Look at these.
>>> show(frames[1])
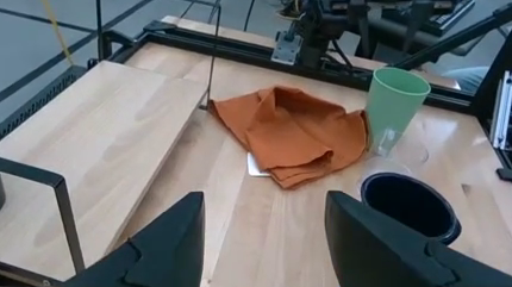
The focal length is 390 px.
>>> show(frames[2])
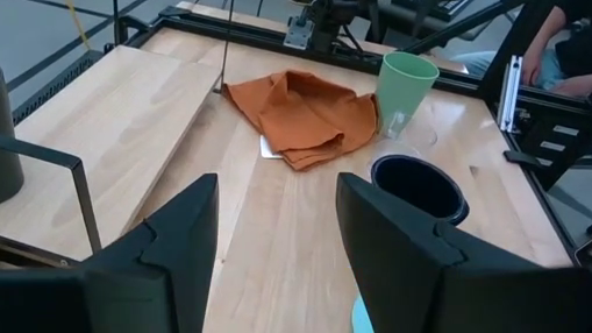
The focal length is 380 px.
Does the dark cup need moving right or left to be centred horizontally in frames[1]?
left

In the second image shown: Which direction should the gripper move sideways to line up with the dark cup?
right

